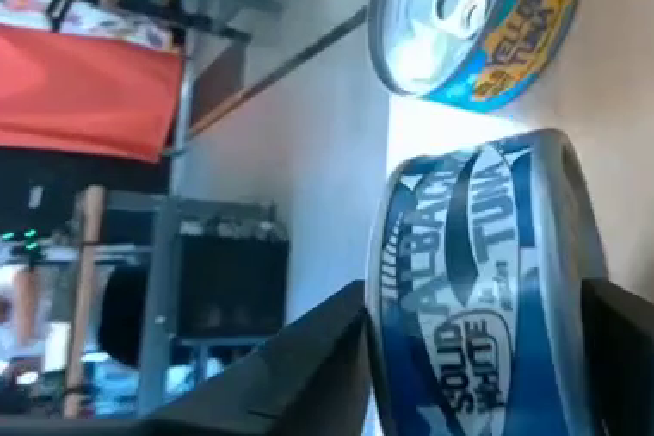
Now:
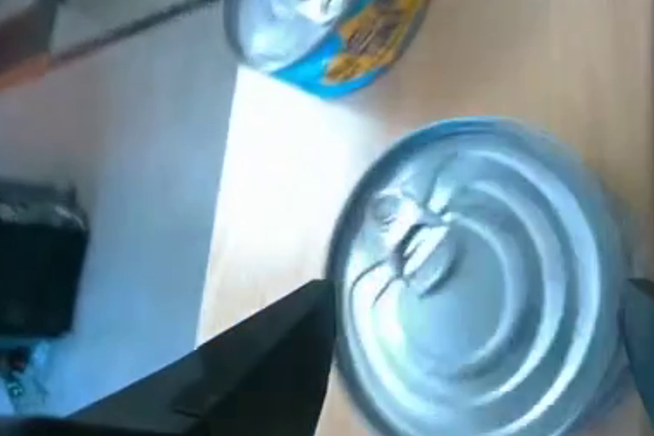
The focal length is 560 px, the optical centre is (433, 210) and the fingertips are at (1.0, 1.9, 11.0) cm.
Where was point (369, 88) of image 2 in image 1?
[522, 98]
